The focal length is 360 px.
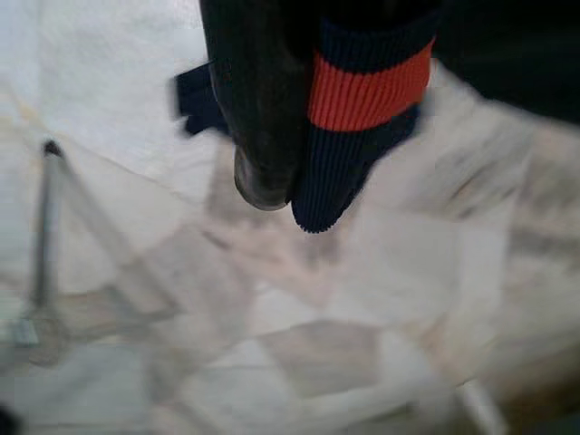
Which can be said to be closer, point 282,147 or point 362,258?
point 282,147

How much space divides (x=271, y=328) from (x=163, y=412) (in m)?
0.38

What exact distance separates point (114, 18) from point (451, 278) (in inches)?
33.30

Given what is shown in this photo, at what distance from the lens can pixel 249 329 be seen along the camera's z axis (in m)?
0.86

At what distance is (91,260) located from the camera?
0.79 meters

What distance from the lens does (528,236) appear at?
32.00 inches

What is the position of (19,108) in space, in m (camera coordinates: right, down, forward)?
(-0.484, -0.205, 0.647)

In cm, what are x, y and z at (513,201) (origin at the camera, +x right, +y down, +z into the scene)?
(48.2, -4.7, 78.5)

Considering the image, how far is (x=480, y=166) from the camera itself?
0.75 meters

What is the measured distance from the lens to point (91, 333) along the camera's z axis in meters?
0.85

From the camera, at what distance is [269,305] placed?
840 mm

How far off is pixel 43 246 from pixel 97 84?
293mm

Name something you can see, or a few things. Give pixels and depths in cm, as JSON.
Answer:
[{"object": "floor", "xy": [362, 335], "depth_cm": 88.6}]

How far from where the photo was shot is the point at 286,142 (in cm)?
6.2

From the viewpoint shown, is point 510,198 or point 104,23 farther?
point 510,198

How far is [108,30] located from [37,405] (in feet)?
2.95

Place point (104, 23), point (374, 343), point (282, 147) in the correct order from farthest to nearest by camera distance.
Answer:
point (374, 343) > point (104, 23) > point (282, 147)

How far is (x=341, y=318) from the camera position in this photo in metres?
0.86
